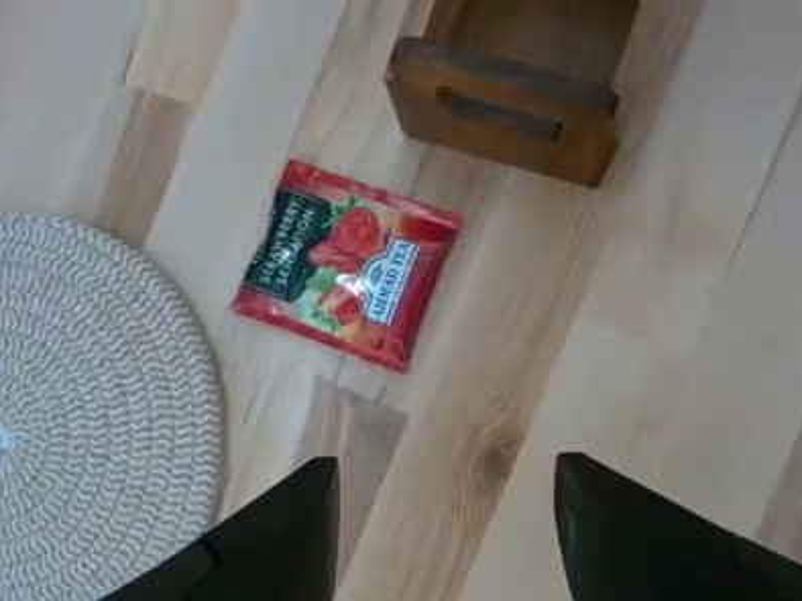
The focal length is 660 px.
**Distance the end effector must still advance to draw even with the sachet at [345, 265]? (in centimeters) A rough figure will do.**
Close to 16 centimeters.

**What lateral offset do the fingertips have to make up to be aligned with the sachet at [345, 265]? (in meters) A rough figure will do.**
About 0.03 meters to the left.

